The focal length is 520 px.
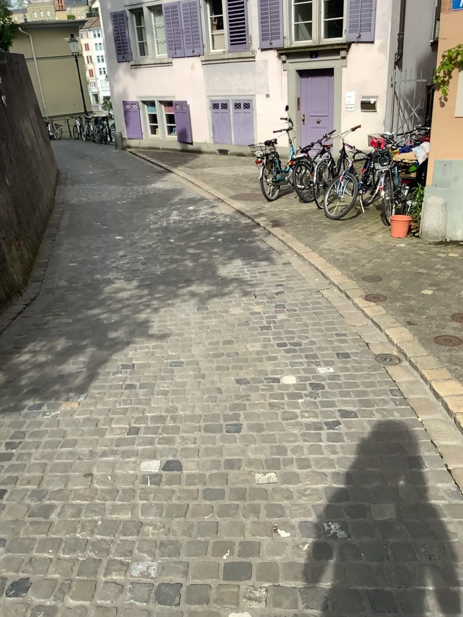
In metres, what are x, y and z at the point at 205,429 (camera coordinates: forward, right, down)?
(2.74, -0.14, 0.68)

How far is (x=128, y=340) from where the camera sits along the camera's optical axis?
12.8 ft

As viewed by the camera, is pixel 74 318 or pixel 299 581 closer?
pixel 299 581

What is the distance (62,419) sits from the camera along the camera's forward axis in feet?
9.40

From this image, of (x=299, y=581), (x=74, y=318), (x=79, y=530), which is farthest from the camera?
(x=74, y=318)

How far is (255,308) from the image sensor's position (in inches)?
172

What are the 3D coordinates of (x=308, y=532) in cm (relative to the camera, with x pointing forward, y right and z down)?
(203, 31, 91)

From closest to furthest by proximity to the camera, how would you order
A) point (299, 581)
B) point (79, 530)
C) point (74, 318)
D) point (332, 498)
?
point (299, 581)
point (79, 530)
point (332, 498)
point (74, 318)

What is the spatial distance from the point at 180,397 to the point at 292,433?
0.73m

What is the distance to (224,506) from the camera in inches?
86.1

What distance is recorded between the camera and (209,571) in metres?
1.86

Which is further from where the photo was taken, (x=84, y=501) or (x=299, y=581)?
(x=84, y=501)

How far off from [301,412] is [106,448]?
1.07 m

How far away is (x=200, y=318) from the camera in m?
4.23

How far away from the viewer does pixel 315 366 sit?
3.39 meters

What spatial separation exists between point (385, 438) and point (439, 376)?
0.76m

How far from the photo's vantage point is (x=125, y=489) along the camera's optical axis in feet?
7.54

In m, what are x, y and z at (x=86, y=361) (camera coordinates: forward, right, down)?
(3.56, -0.99, 0.41)

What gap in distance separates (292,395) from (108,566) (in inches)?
58.1

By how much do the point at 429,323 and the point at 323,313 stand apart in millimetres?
817

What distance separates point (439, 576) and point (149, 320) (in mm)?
2896

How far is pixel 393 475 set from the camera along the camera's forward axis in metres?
2.35
